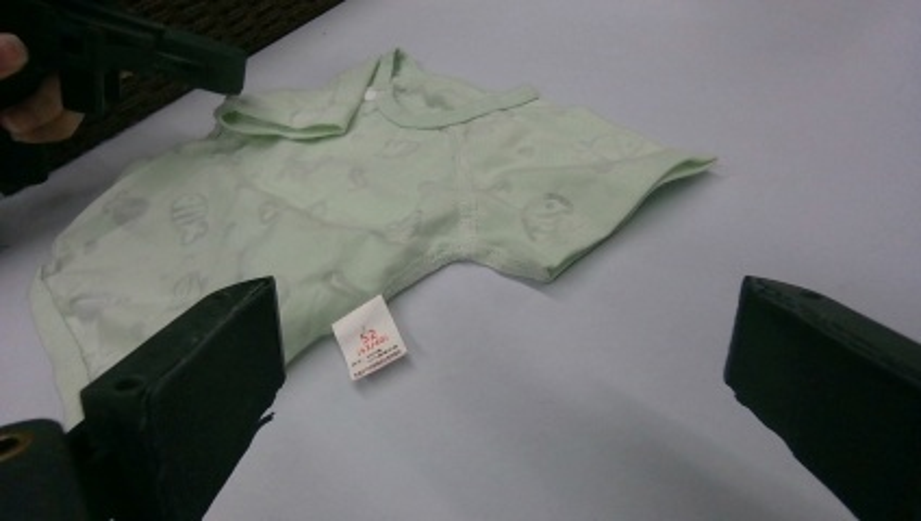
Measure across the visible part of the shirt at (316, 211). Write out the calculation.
Actual span: about 29.2 cm
Edges: (31, 300), (608, 121)
Span in pixels = sqrt((608 - 31)^2 + (300 - 121)^2) = 604 px
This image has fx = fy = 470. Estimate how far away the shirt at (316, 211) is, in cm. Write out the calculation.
Distance = focal length * actual span / span in pixels = 470 * 29.2 / 604 = 22.7 cm
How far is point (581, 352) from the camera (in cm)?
14.3
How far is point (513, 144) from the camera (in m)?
0.22
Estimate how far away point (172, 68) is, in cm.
25.6
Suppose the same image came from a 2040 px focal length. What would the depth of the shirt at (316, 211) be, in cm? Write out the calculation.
Distance = focal length * actual span / span in pixels = 2040 * 29.2 / 604 = 98.6 cm
